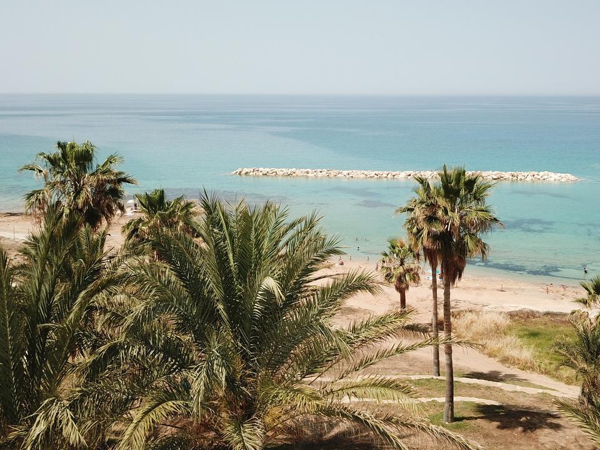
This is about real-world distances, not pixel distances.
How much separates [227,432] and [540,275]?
4022 cm

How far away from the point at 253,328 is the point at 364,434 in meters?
4.99

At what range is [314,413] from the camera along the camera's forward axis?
8883 mm

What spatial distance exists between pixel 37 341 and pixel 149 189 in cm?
6796

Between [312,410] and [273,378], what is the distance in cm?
144

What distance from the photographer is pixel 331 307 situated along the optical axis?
388 inches

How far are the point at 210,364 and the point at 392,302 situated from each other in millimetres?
27305

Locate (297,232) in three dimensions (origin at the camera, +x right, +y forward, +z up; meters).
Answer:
(-0.05, 10.70, -0.13)

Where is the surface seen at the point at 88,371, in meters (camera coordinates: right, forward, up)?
(-3.33, 9.27, -2.31)

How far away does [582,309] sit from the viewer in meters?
32.6

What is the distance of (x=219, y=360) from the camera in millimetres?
8538

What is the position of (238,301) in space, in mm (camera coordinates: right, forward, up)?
(-1036, 9913, -1289)

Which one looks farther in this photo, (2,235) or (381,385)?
(2,235)

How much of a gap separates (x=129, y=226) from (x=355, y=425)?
12.0 metres

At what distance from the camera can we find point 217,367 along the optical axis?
333 inches

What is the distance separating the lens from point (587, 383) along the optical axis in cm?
1729

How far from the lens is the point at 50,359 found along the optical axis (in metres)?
8.57

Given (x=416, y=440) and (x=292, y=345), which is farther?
(x=416, y=440)

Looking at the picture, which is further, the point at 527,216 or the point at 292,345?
the point at 527,216

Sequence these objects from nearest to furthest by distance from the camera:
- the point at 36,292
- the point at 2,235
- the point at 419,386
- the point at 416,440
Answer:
the point at 36,292 → the point at 416,440 → the point at 419,386 → the point at 2,235

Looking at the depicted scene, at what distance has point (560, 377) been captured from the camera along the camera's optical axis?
23.5m

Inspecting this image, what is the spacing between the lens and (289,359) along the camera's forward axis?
399 inches

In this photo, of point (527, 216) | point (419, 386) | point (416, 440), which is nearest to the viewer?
point (416, 440)
